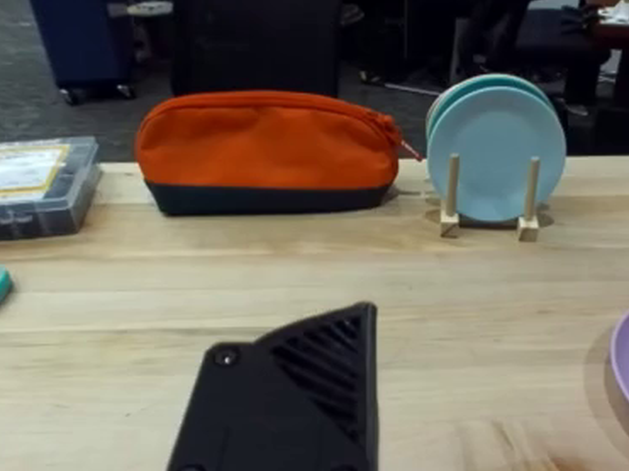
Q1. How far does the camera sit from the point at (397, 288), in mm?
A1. 475

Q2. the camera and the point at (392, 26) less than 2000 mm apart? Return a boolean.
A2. false

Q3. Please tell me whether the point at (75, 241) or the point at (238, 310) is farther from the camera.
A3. point at (75, 241)

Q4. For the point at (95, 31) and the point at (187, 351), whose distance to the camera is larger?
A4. point at (95, 31)

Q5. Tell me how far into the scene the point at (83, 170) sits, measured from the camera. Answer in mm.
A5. 612

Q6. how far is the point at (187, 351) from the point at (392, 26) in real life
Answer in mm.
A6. 3293

